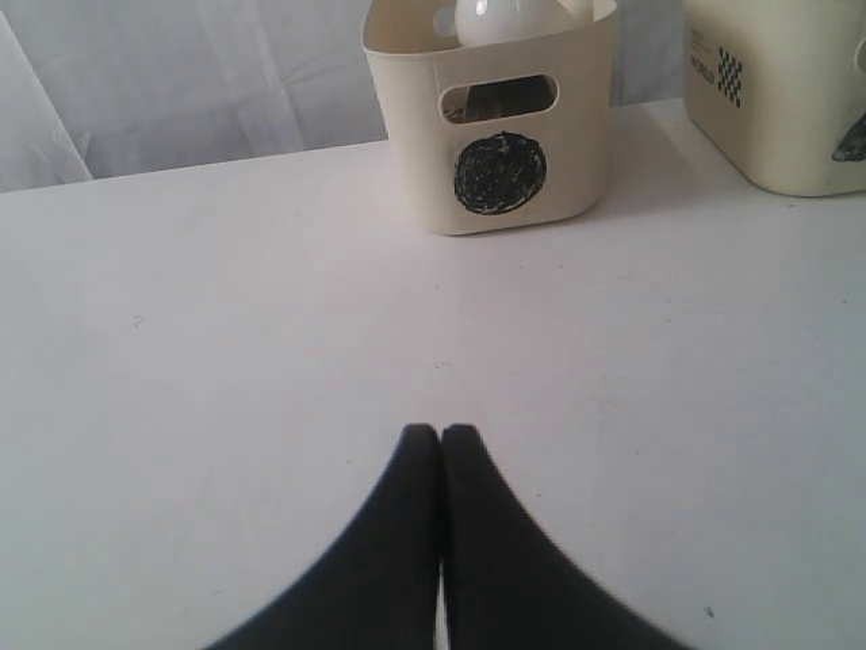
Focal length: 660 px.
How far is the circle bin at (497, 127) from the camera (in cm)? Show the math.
True span ≈ 15.8 cm
Edges: (384, 117), (608, 117)
Span in the image = 608 − 384 = 224 px
Depth = focal length × true span ÷ span in the image = 660 × 15.8 ÷ 224 = 46.6 cm
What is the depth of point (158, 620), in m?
0.281
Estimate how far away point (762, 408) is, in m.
0.333
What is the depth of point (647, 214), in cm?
50.4
